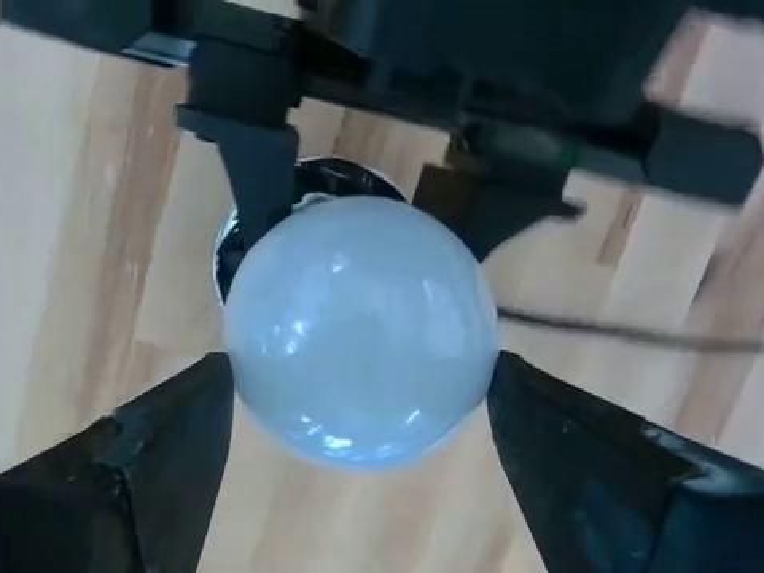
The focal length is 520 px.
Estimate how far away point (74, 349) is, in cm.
23.2
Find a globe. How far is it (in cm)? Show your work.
Pixel: (358, 325)
Edges: (263, 235), (457, 429)
Size in the image = √((457 − 263)² + (429 − 235)²) = 274 px
Real size ≈ 5.4 cm
Depth = focal length × real size / size in the image = 520 × 5.4 / 274 = 10.2 cm
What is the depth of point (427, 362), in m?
0.10
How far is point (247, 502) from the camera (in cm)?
24.6
